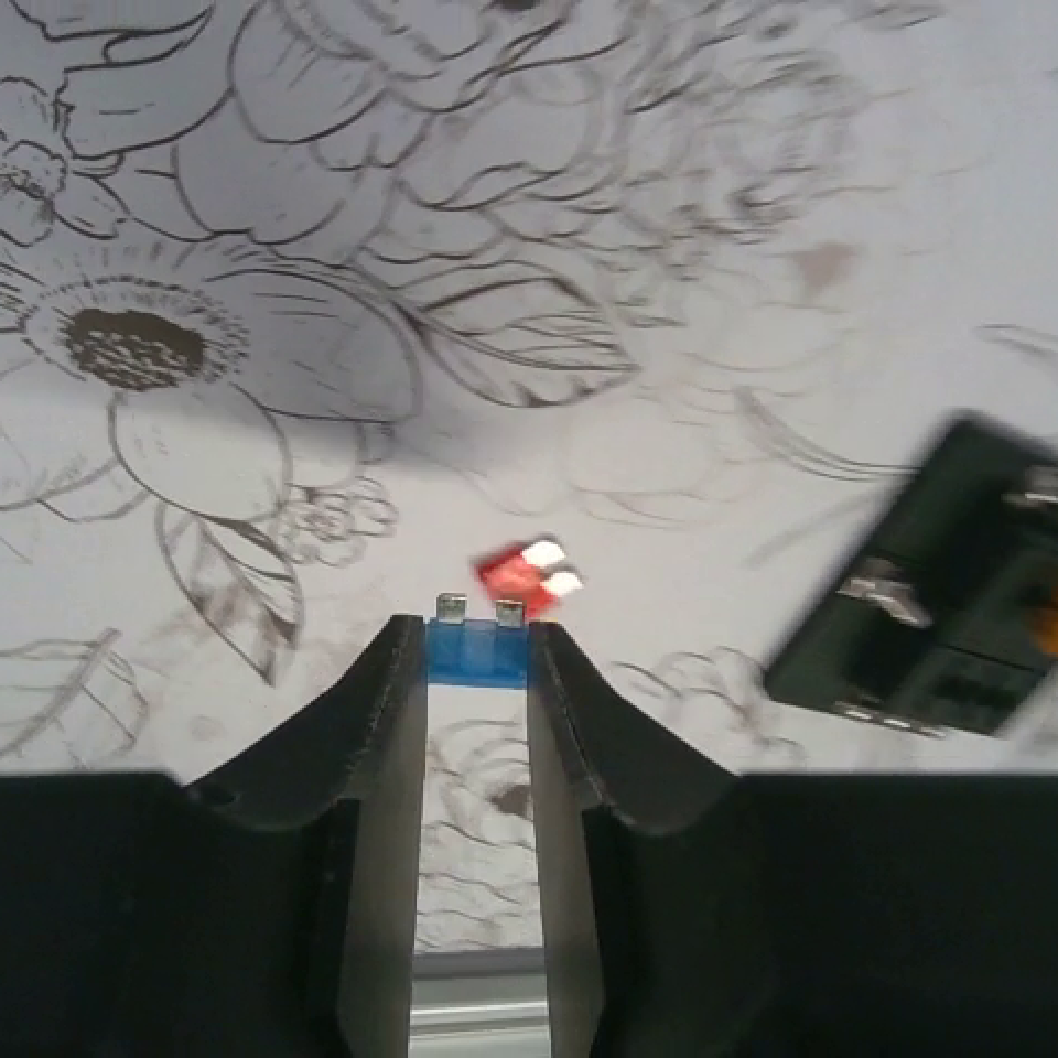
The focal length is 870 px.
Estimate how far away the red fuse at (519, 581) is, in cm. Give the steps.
Real span ≈ 1.9 cm
Edge pixels: (493, 598), (564, 554)
Apparent span = √((564 − 493)² + (598 − 554)²) = 84 px
Depth = focal length × real span ÷ apparent span = 870 × 1.9 ÷ 84 = 19.7 cm
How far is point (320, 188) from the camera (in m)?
0.142
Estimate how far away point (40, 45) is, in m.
0.124
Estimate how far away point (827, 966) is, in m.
0.030
